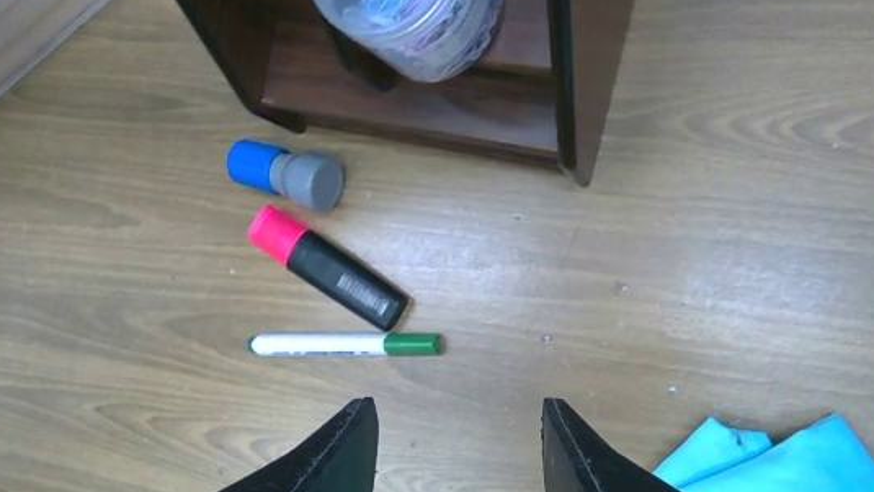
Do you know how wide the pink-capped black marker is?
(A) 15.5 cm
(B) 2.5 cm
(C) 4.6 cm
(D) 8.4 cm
B
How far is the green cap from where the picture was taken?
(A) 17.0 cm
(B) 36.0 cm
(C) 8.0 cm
B
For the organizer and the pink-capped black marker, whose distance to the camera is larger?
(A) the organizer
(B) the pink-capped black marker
B
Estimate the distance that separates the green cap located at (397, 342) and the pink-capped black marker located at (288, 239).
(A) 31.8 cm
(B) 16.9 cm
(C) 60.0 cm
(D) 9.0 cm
D
